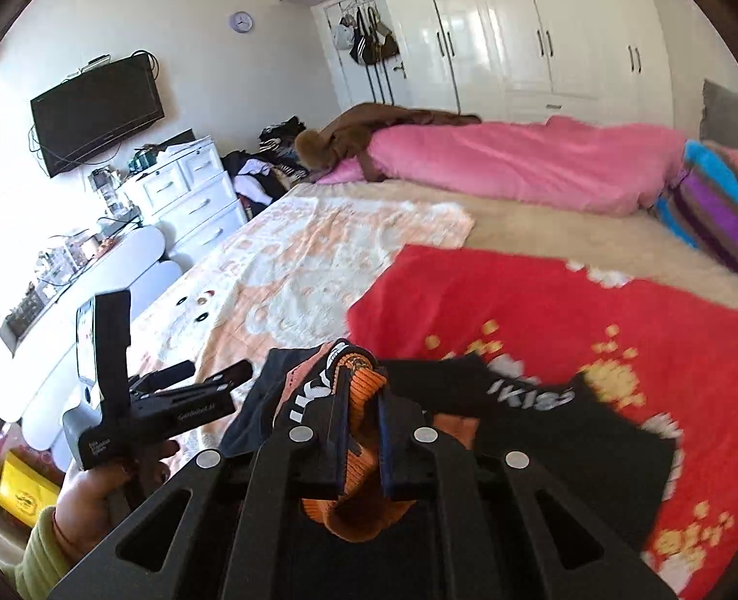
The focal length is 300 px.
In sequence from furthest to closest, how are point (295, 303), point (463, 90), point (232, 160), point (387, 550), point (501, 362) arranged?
1. point (463, 90)
2. point (232, 160)
3. point (295, 303)
4. point (501, 362)
5. point (387, 550)

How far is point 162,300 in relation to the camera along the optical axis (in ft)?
2.050

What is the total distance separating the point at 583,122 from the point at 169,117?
9.601 ft

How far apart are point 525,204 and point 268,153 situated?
6.128 feet

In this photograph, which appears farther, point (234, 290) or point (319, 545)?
point (234, 290)

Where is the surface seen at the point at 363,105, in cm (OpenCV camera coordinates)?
(-1.5, -67.0, 87.2)

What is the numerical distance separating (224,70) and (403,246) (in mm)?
2139

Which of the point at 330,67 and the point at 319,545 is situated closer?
the point at 319,545

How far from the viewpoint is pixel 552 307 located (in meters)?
0.358

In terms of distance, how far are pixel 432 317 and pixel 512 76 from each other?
7.750 feet

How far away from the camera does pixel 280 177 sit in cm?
171.8

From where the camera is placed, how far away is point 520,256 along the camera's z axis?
1.492 feet

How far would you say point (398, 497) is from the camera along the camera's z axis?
6.3 centimetres

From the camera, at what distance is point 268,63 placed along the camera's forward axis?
1837 mm

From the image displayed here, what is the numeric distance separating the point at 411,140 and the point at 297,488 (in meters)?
0.920

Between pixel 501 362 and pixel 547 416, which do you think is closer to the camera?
pixel 547 416

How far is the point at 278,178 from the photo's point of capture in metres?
1.696

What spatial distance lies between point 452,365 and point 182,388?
0.266 m

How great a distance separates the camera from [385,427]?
0.274ft

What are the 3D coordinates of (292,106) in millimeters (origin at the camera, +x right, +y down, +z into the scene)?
(-680, -1744, 2212)

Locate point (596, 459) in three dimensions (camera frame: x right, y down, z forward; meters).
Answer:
(0.217, 0.150, 0.190)

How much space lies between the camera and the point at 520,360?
0.319 m

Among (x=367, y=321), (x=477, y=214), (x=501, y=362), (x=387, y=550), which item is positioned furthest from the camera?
(x=477, y=214)
